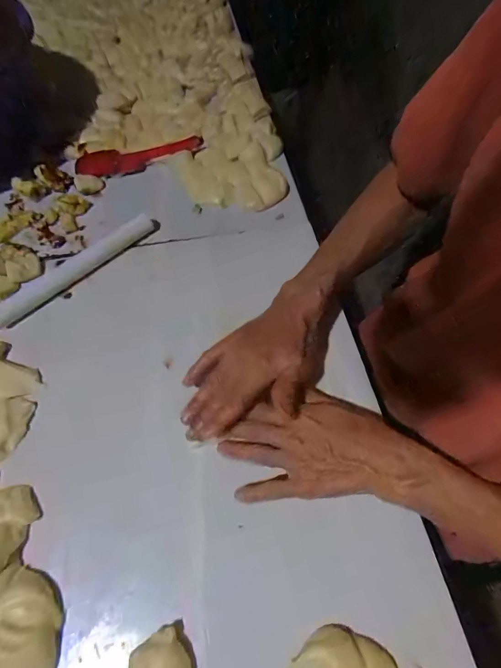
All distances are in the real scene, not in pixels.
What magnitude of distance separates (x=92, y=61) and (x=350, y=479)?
2.756ft

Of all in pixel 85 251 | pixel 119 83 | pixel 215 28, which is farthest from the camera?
pixel 215 28

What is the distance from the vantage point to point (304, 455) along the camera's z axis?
0.997ft

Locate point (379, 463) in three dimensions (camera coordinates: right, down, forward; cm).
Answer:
(10.3, 10.4, 28.7)

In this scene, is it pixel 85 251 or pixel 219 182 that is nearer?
pixel 85 251

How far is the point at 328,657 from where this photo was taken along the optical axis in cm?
26.9

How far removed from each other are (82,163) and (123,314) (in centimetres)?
25.2

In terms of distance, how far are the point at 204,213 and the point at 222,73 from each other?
1.268 feet

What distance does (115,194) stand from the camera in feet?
1.83

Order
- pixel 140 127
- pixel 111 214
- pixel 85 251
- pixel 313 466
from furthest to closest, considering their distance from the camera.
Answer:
1. pixel 140 127
2. pixel 111 214
3. pixel 85 251
4. pixel 313 466

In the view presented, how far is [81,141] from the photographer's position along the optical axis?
1.942 ft

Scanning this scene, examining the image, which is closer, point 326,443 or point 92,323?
point 326,443

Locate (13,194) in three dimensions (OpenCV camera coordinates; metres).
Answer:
(-0.361, -0.212, 0.545)

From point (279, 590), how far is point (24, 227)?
1.843 ft

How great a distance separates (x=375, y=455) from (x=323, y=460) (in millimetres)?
41

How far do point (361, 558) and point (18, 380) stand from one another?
0.42 m

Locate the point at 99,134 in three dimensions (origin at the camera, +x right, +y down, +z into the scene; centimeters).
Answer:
(-24.8, -32.8, 58.9)

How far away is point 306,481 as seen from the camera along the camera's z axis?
11.81 inches

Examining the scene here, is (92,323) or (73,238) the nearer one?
(73,238)

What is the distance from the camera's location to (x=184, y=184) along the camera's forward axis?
1.815 feet

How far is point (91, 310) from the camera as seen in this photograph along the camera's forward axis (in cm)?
61.5

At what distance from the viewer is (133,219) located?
0.53 m

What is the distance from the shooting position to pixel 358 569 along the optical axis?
374mm
